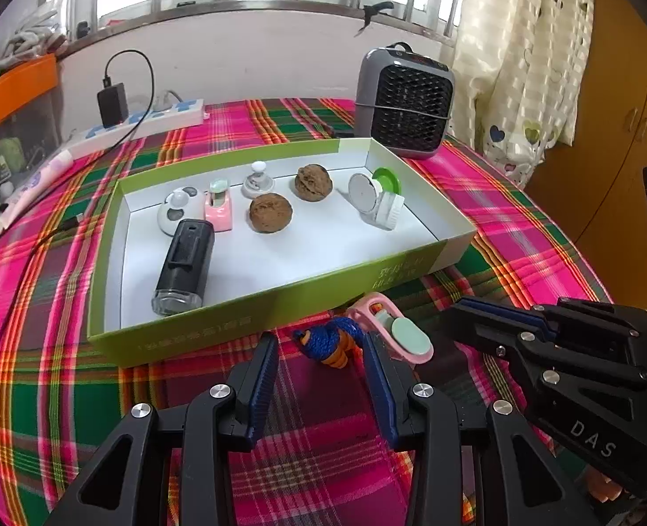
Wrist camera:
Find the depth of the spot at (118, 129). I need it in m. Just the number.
0.281
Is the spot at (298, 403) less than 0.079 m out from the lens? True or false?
False
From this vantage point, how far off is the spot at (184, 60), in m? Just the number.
0.370
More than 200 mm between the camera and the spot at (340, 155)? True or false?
True
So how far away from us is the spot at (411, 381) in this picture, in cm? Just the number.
8.3
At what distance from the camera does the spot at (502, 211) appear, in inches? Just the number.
10.6
